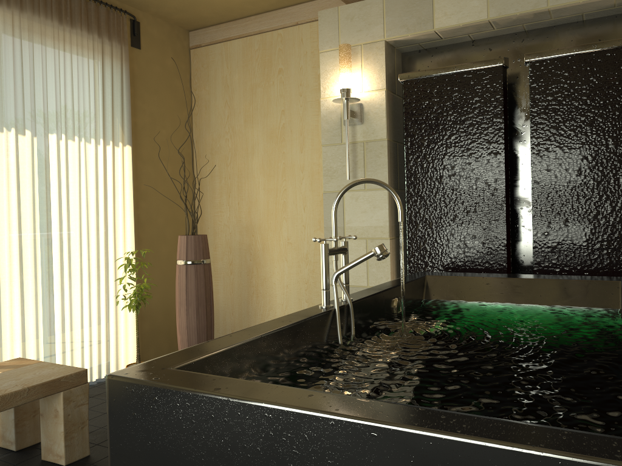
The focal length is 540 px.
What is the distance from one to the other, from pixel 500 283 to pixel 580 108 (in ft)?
3.45

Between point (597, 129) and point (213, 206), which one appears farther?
point (213, 206)

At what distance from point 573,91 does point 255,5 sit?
7.65 ft

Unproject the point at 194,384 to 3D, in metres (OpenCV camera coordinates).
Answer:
(-0.23, 0.31, 1.06)

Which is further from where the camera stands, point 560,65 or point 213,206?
point 213,206

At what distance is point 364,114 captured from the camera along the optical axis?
342 centimetres

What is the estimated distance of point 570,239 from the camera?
9.43 ft

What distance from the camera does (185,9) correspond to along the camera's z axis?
405cm

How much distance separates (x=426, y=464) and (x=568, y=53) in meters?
2.68

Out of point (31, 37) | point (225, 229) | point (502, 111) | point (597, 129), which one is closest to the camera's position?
point (597, 129)

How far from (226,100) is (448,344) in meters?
3.14

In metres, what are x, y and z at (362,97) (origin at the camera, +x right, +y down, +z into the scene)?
(0.33, -0.81, 3.42)

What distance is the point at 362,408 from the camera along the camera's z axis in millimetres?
902

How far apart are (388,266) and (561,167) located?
1.14 m

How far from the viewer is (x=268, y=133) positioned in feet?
13.7

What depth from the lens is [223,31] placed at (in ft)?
14.2

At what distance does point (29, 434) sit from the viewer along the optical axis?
8.52 ft

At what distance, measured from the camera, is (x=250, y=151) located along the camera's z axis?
13.9 feet

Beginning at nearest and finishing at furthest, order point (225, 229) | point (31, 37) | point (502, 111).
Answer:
point (502, 111) < point (31, 37) < point (225, 229)

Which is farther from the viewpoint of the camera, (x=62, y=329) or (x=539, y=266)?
(x=62, y=329)

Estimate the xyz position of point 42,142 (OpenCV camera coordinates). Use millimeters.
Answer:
(-1647, -503, 3301)

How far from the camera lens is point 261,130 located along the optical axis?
4.19m

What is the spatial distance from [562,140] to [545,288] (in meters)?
0.87
